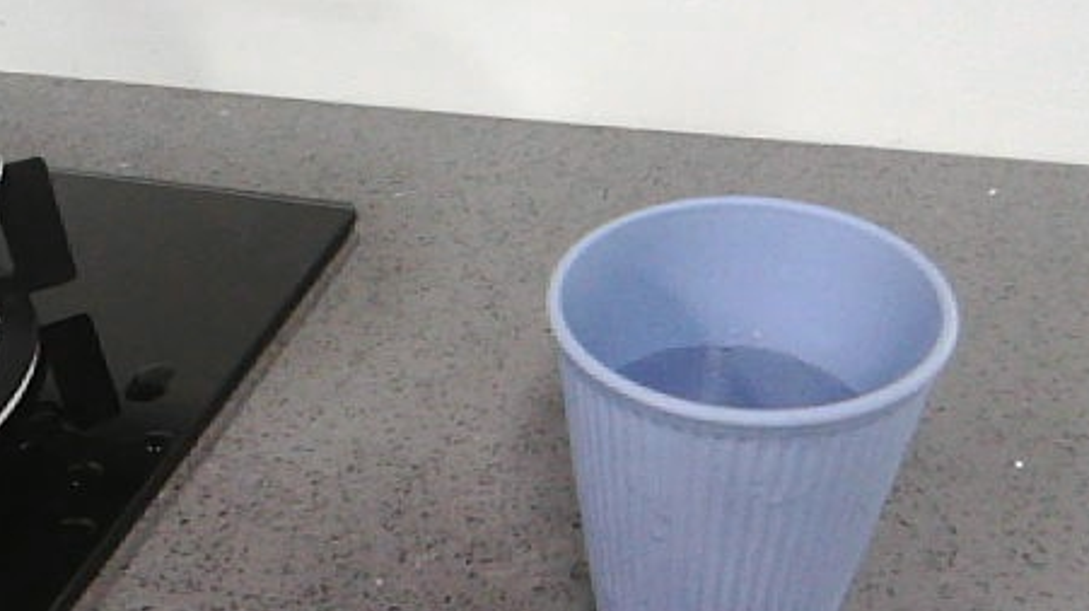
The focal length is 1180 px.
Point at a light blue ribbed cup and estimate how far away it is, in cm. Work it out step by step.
Position in the image: (730, 510)
Edges: (563, 374), (880, 511)
Span in the image = √((880 − 563)² + (511 − 374)²) = 345 px
Real span ≈ 7.3 cm
Distance = focal length × real span / span in the image = 1180 × 7.3 / 345 = 25.0 cm
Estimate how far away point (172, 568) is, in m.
0.343
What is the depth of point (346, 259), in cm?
47.0
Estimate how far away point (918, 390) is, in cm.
22.1
